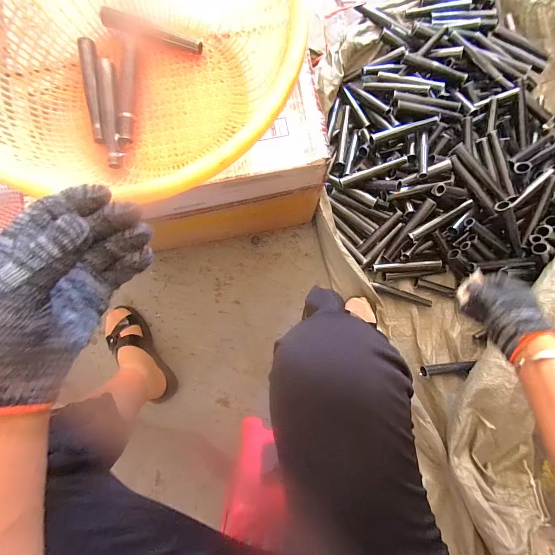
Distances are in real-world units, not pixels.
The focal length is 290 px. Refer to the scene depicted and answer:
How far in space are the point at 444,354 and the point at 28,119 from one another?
0.865 metres

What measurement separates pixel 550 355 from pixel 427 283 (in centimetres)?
34.9

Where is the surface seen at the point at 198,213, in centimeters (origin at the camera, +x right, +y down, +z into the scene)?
(-13.3, -10.8, 47.7)

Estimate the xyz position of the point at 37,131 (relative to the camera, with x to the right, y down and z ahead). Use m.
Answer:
(-0.323, -0.198, 0.378)

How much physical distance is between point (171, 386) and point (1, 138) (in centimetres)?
53.9

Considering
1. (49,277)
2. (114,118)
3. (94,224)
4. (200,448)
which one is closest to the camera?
(49,277)

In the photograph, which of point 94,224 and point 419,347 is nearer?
point 94,224

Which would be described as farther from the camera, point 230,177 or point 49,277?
point 230,177

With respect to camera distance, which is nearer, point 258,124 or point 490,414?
point 258,124

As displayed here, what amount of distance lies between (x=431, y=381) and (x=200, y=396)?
20.73 inches

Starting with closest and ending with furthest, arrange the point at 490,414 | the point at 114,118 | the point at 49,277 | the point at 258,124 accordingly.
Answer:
1. the point at 49,277
2. the point at 258,124
3. the point at 114,118
4. the point at 490,414

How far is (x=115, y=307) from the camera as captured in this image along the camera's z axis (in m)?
0.663

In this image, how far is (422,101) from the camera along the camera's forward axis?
0.618 meters

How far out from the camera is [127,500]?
30.2cm

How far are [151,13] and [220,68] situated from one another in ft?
0.442

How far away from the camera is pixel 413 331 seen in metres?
0.665

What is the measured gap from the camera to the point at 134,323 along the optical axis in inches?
26.09

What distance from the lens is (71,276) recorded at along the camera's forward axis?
0.681ft

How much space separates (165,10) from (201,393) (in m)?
0.712

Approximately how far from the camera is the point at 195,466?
652 millimetres

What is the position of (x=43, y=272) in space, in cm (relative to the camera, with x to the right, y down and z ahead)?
(-13.5, -0.3, 16.3)

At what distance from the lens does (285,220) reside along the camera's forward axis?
670 mm

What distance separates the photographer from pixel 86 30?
1.353 ft
